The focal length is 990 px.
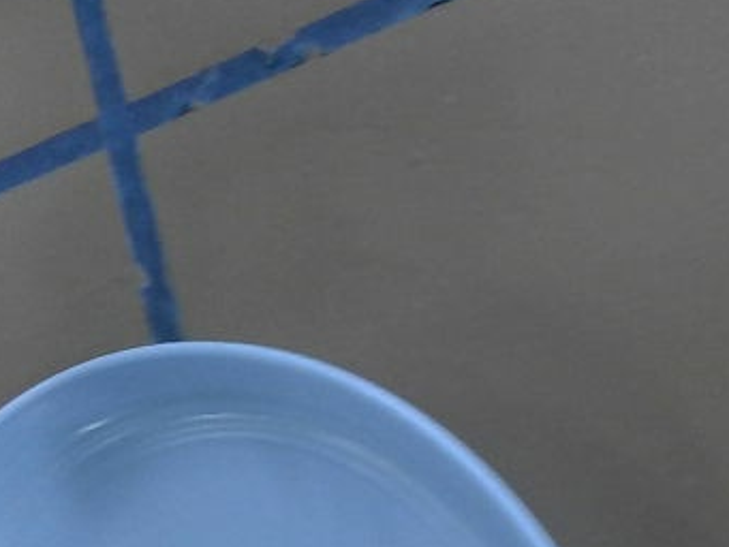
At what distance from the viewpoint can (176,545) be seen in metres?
0.26

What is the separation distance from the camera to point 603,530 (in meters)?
0.22

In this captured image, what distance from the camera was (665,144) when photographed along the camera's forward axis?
0.23 meters

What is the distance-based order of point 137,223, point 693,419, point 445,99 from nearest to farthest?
point 693,419 → point 445,99 → point 137,223

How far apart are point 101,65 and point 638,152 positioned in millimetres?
155

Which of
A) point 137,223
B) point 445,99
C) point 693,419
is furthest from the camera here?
point 137,223

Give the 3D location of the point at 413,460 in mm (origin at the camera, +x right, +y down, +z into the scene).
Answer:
(11, 43, 225)

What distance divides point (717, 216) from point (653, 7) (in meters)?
0.05

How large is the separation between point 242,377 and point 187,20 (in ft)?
0.35

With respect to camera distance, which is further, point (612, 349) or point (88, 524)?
point (88, 524)

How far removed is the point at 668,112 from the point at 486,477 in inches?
3.73

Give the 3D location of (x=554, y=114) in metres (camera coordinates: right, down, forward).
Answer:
(0.046, -0.039, 0.239)

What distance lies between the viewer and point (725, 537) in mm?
211

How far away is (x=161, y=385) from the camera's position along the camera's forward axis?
24.7 cm

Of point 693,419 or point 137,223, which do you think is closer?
point 693,419

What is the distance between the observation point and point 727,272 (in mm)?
219

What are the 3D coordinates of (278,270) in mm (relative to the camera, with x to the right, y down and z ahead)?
(-22, -1, 259)

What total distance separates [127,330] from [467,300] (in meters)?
0.10

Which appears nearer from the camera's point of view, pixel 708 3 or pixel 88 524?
pixel 708 3

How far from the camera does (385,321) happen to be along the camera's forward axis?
247 millimetres

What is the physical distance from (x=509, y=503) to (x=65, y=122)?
17.0 cm

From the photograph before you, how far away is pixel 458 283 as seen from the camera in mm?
241

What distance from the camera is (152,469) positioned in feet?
0.85
